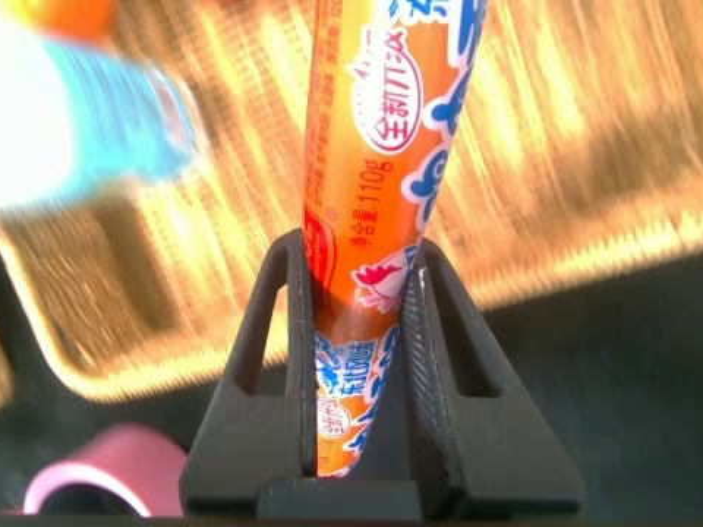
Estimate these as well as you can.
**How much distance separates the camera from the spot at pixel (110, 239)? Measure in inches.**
10.1 inches

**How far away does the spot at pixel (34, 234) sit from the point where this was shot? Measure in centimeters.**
21.3 centimeters

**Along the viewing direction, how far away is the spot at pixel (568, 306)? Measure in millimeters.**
239 millimeters

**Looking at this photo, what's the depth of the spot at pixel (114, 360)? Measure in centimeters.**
22.5 centimeters

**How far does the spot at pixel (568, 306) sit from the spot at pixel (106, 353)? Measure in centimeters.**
22.8 centimeters

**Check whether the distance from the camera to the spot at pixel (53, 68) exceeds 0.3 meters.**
No

